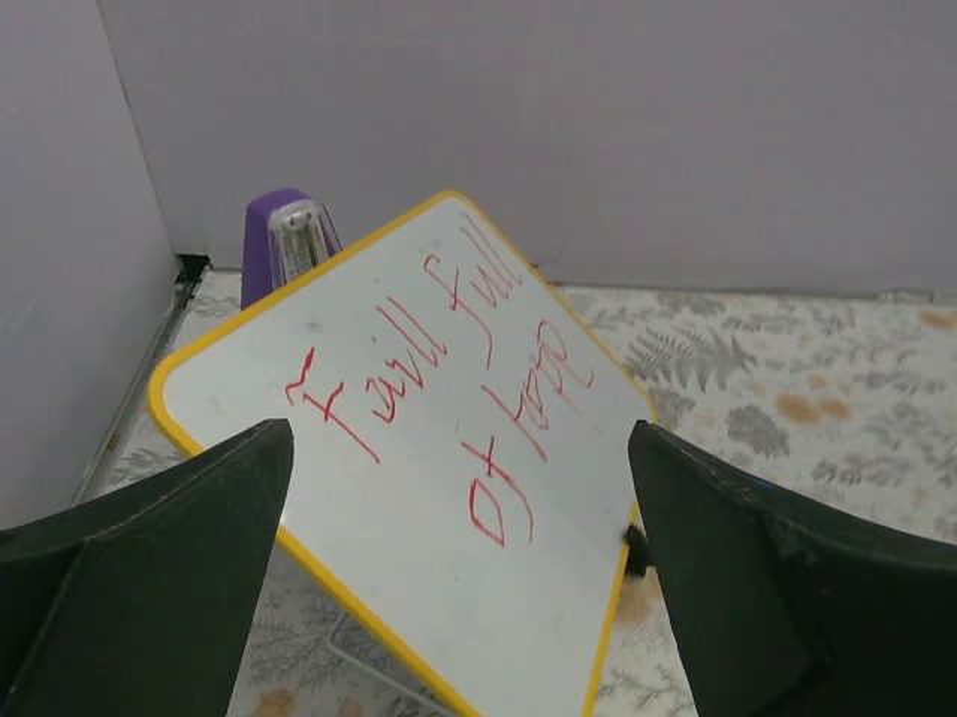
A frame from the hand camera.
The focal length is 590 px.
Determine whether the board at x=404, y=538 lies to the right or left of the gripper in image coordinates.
left
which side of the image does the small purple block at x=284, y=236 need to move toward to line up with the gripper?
right
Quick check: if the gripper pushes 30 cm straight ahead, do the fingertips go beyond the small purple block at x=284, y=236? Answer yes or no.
yes
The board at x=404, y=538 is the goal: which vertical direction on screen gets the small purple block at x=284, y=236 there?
down
